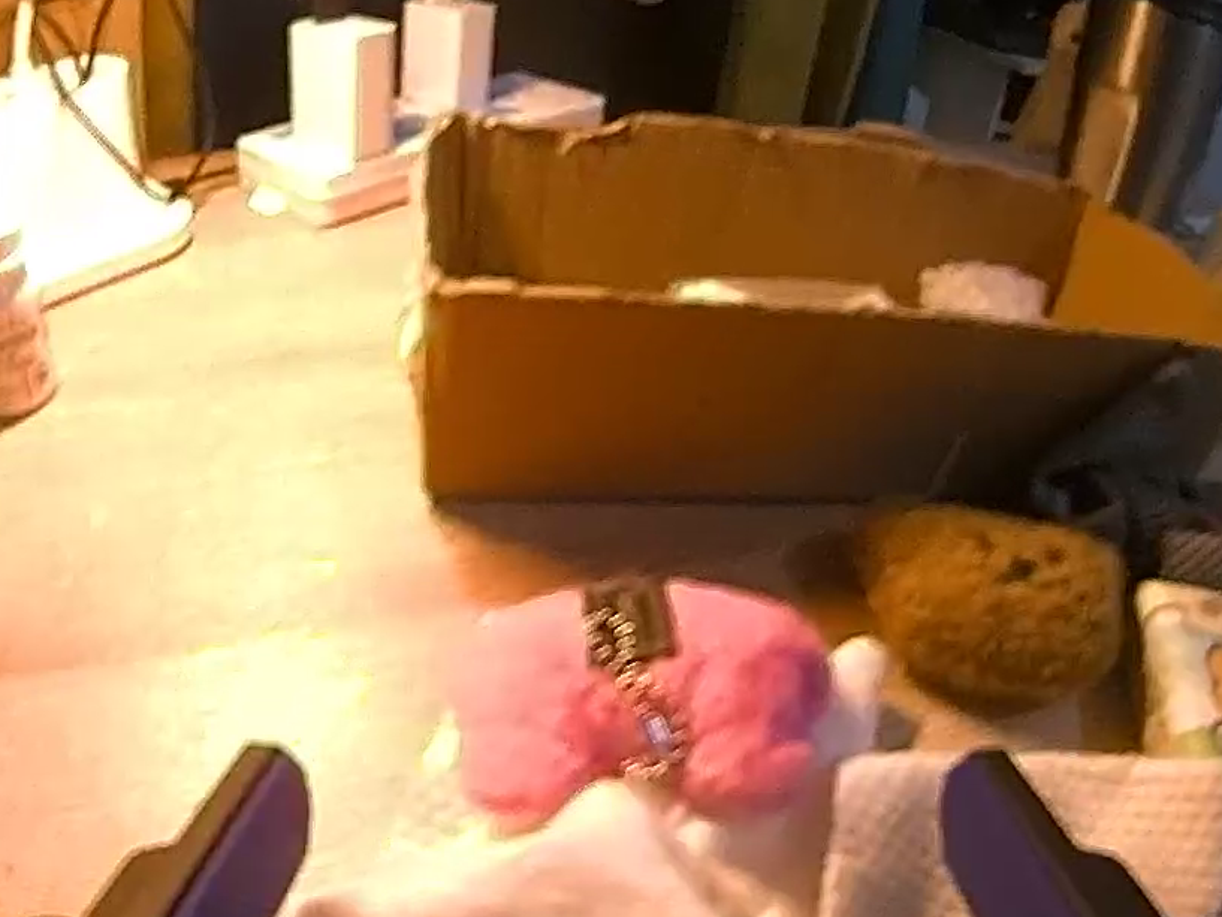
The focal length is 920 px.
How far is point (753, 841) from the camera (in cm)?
15.0
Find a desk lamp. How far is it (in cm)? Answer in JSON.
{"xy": [96, 225], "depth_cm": 31.7}
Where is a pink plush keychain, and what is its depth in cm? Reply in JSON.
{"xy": [718, 703], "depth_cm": 15.4}
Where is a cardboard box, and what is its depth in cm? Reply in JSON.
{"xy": [561, 373], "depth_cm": 21.0}
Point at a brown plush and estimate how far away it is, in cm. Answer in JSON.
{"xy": [1001, 609], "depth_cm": 19.4}
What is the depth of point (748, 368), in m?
0.21
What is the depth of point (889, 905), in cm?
14.9
